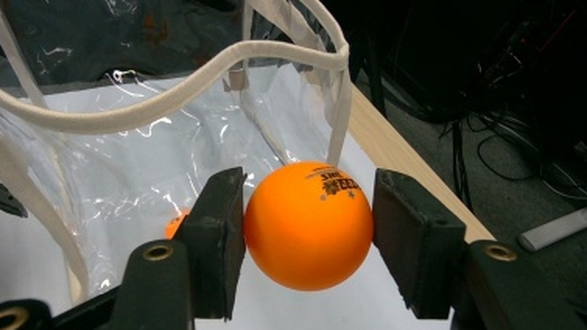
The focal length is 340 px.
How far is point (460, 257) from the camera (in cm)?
7.0
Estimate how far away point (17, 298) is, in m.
0.27
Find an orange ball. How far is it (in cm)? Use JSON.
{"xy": [307, 212], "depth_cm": 7.8}
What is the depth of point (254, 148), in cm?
41.9
